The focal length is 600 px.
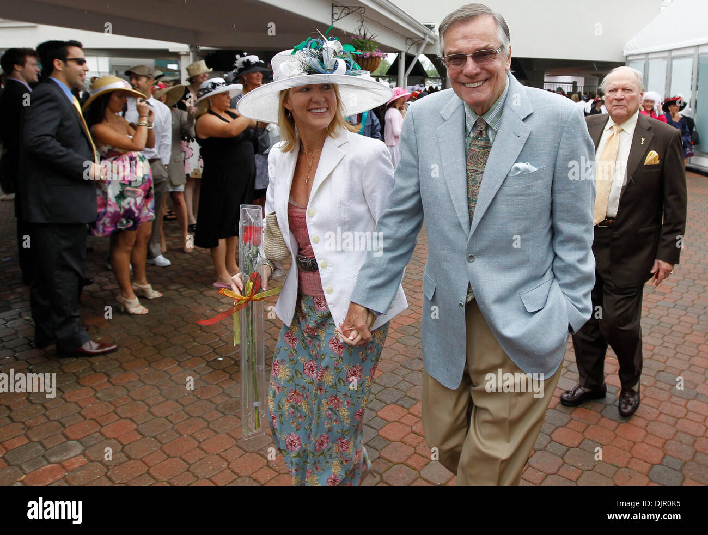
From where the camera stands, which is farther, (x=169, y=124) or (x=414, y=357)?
(x=169, y=124)

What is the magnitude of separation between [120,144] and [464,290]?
3889mm

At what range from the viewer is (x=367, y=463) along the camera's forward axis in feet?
10.1

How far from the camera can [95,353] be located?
4.66 meters

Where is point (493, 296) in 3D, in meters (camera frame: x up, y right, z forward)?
(-0.10, 0.50, 2.13)

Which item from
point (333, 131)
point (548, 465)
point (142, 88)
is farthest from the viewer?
point (142, 88)

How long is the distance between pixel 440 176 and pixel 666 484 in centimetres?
226

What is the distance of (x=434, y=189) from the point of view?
2.25 meters

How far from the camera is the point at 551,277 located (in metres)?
2.21

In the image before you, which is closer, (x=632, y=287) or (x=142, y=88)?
(x=632, y=287)

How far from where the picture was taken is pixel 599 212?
11.9 feet

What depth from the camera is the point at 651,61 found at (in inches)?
792

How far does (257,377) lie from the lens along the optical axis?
314 centimetres

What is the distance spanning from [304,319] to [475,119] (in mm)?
1181

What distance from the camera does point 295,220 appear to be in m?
2.74

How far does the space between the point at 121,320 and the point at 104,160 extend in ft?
4.72

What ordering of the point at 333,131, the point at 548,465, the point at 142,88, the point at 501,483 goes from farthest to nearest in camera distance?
the point at 142,88 > the point at 548,465 > the point at 333,131 > the point at 501,483

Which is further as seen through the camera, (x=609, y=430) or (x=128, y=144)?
(x=128, y=144)

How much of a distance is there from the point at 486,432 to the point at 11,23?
19.5m

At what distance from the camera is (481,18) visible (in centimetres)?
205

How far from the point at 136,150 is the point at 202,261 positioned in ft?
7.62

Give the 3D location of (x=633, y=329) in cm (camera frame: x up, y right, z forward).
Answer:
(-38, 172, 370)

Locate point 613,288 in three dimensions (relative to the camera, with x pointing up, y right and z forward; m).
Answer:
(-0.13, 1.61, 3.72)
